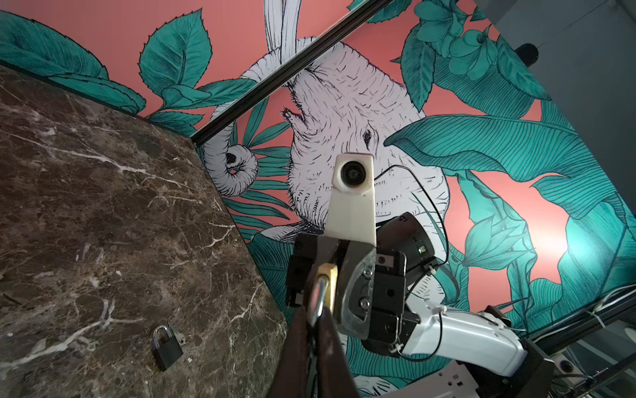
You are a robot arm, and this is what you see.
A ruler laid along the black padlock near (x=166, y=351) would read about 5 centimetres.
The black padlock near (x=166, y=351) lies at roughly 30 centimetres from the camera.
